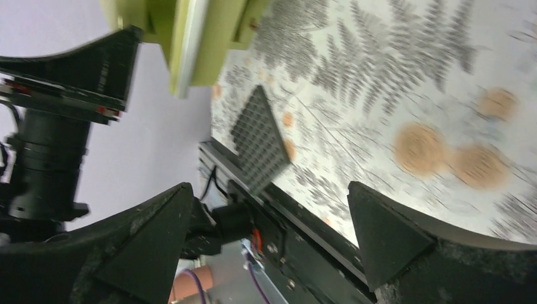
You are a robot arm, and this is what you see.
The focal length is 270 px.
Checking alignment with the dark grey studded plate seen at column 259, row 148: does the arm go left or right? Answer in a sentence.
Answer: In the photo, the dark grey studded plate is found to the left of the gripper.
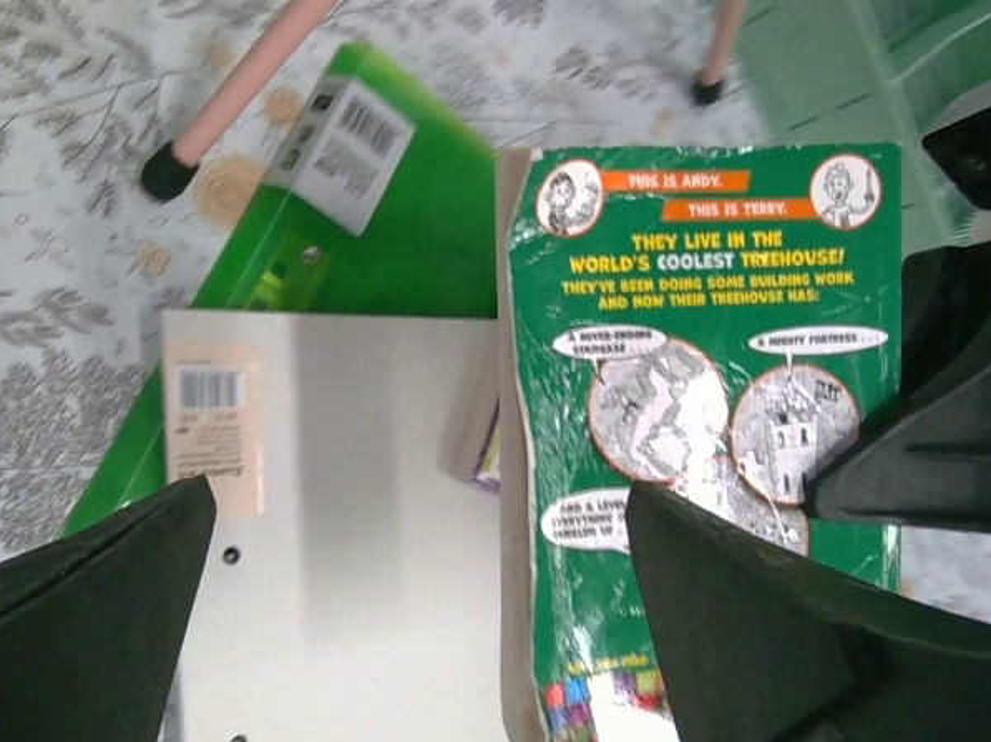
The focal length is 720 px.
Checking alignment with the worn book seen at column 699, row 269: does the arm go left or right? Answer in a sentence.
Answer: In the photo, the worn book seen at column 699, row 269 is found to the right of the gripper.
